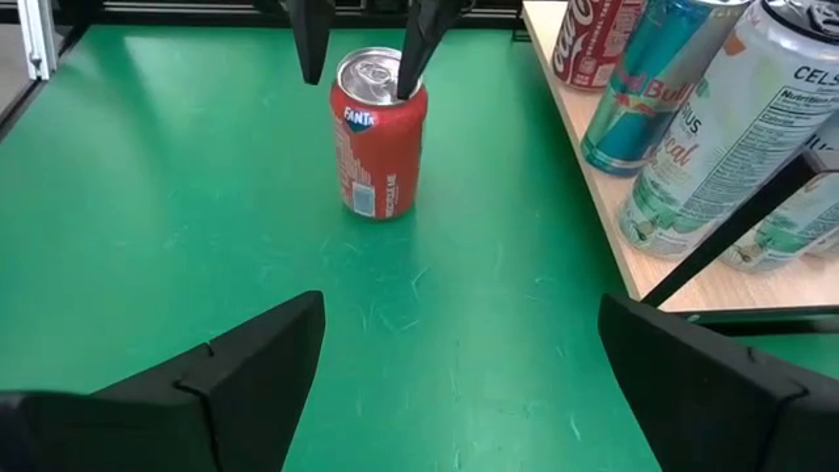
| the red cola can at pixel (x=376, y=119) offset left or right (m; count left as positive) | +0.041 |
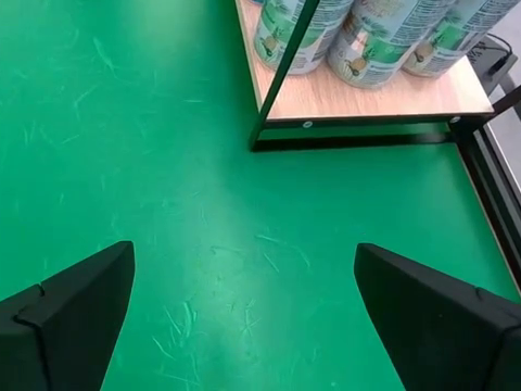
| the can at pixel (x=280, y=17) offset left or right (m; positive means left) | -0.035 |
